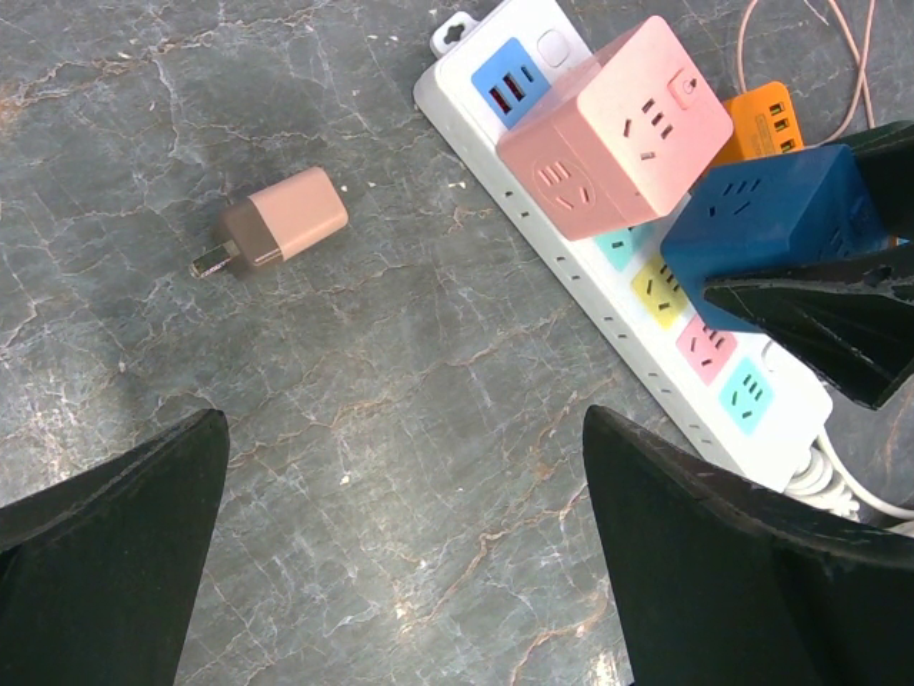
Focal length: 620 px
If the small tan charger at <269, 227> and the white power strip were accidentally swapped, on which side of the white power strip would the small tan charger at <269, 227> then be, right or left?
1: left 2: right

2: right

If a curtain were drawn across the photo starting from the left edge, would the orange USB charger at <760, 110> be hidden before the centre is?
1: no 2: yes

1: no

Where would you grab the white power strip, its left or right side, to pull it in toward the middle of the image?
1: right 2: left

2: left

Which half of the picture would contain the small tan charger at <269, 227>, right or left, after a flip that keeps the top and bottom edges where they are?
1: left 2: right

2: right

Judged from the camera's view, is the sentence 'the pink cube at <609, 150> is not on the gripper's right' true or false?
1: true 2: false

2: false

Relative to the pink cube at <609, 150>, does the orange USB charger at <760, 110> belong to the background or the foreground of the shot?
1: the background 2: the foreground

1: the background

